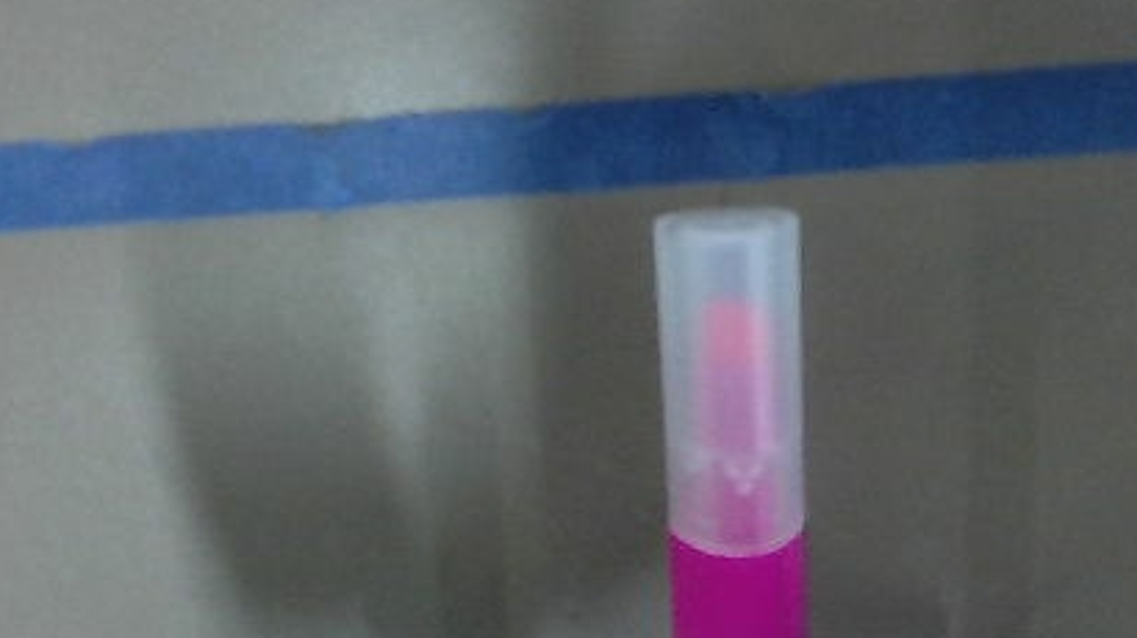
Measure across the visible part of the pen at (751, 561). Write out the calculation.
Physical size ~ 1.5 cm
Endpoints: (672, 563), (802, 560)
Apparent size = sqrt((802 - 672)**2 + (563 - 560)**2) = 130 px
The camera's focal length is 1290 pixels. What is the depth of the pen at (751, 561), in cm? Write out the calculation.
Depth = focal length * physical size / apparent size = 1290 * 1.5 / 130 = 14.9 cm
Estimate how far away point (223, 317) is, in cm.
14.8
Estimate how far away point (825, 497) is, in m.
0.153
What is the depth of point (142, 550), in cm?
15.4
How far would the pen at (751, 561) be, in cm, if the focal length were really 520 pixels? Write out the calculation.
Depth = focal length * physical size / apparent size = 520 * 1.5 / 130 = 6.0 cm
